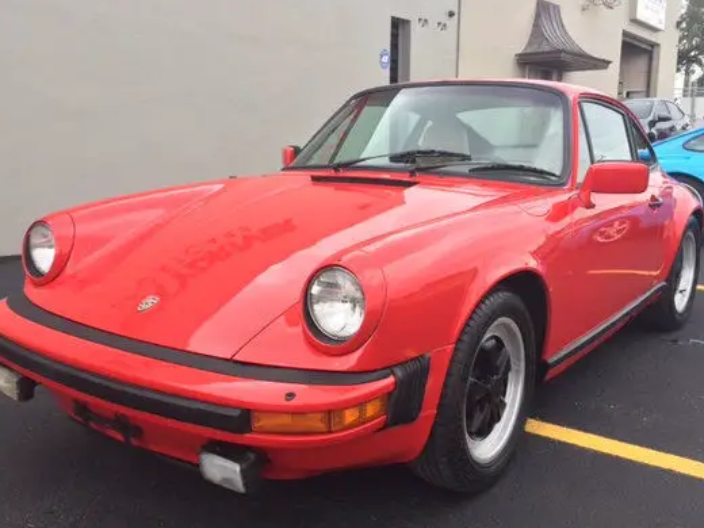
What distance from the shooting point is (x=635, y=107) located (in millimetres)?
13567

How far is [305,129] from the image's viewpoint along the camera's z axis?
9692mm

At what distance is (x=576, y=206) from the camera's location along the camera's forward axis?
2.94 metres

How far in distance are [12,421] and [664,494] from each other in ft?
8.37

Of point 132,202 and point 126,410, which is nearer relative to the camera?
point 126,410

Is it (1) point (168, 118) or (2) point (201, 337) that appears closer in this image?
(2) point (201, 337)

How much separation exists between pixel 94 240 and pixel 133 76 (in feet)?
16.8

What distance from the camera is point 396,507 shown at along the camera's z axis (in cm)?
237

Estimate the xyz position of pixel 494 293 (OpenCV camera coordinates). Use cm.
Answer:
(46, 10, 235)

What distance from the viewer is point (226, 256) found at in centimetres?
232

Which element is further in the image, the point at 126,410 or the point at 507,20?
the point at 507,20

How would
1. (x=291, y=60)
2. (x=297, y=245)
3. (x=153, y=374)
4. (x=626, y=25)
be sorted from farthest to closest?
(x=626, y=25)
(x=291, y=60)
(x=297, y=245)
(x=153, y=374)

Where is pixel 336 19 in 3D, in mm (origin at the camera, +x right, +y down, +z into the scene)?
(-215, -3335, 9888)

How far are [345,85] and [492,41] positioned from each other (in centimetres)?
613

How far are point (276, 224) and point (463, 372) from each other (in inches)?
33.5

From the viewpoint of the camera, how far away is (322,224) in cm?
248

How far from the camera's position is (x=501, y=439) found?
2561 mm

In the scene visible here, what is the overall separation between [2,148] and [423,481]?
17.4ft

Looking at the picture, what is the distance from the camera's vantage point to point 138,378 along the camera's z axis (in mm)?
1917

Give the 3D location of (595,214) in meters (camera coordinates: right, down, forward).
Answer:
(1.02, -0.21, 3.05)

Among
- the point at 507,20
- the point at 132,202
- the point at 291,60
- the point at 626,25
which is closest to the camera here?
the point at 132,202

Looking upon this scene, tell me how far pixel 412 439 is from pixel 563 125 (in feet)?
5.70

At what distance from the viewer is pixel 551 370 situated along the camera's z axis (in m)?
2.81
